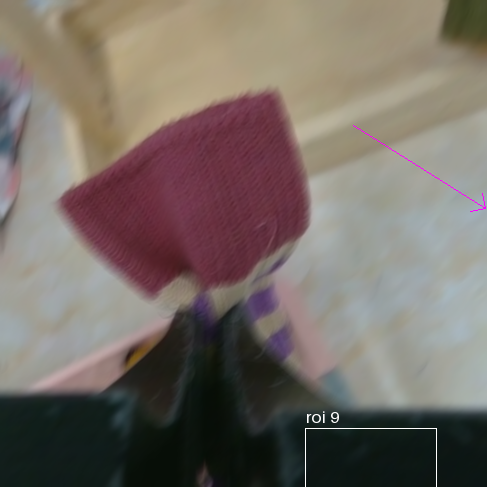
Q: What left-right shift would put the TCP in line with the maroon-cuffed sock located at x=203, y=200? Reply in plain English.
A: From here, 0.003 metres to the left.
